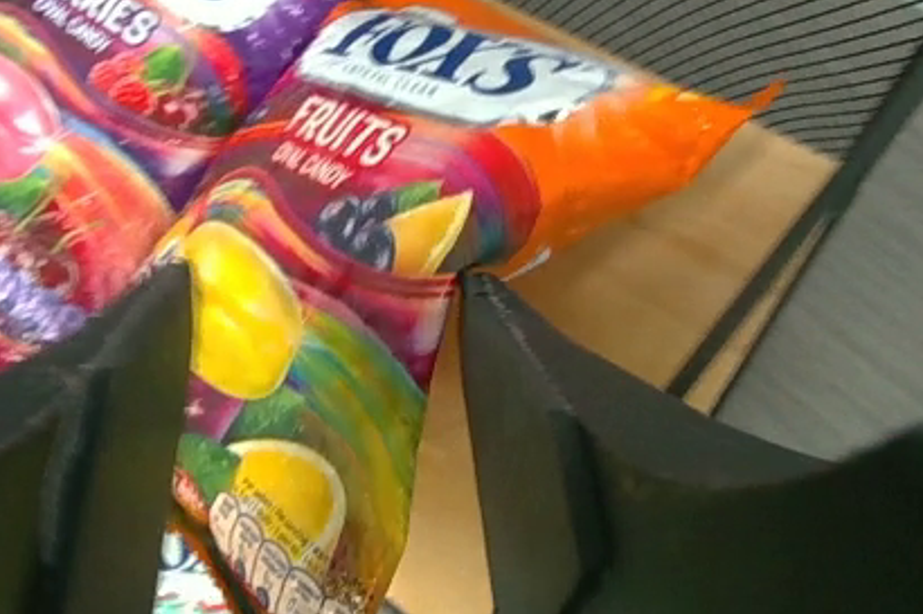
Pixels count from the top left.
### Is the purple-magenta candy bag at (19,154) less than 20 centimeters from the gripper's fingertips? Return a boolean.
true

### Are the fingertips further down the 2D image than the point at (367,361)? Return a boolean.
false

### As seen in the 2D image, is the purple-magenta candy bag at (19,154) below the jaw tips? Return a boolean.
false

